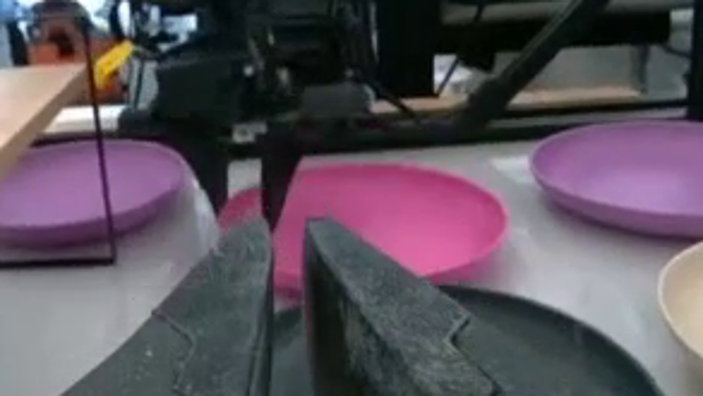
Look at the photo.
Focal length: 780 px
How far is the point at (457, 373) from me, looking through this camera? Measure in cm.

Approximately 6.7cm

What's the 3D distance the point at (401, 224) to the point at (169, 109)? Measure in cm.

Approximately 20.3cm

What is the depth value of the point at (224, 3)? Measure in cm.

Approximately 49.9cm

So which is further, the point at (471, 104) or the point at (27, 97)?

The point at (471, 104)

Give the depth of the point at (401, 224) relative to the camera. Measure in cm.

Approximately 60.9cm

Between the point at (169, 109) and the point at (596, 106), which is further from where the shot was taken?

The point at (596, 106)

